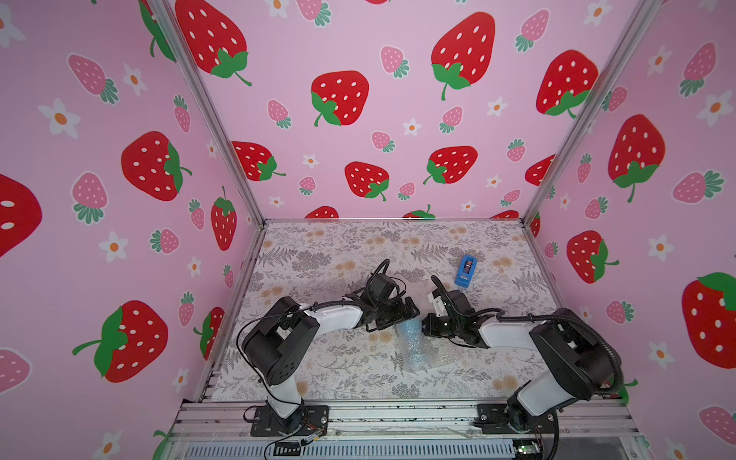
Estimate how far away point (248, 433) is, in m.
0.736
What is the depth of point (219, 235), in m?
0.969
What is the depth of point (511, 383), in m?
0.819
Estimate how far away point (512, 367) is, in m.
0.846
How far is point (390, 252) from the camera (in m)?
1.131
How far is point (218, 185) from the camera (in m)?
0.987
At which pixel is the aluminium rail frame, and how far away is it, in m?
(369, 419), 0.770 m
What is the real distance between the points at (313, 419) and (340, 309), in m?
0.370
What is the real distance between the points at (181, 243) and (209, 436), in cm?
51.8
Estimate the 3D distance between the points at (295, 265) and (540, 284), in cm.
92.6
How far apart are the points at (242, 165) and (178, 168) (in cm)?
29.4
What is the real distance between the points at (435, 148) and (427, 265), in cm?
43.6
